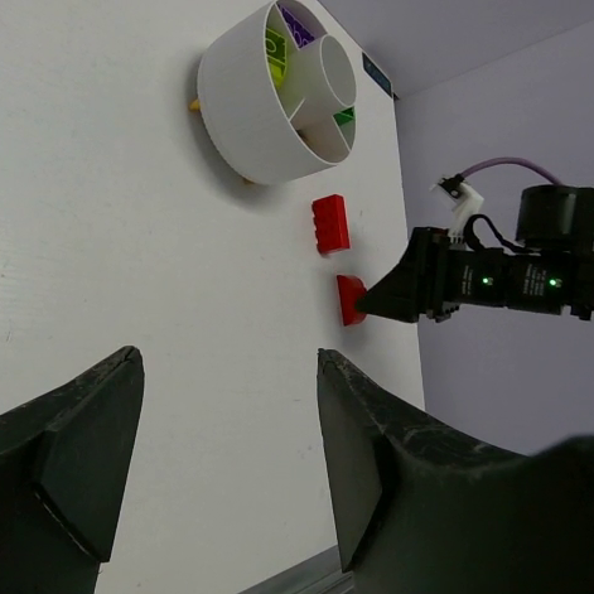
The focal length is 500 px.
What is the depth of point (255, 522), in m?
0.44
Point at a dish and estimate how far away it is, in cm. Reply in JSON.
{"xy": [251, 116], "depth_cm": 40.4}
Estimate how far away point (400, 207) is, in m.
0.81
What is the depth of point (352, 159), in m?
0.70
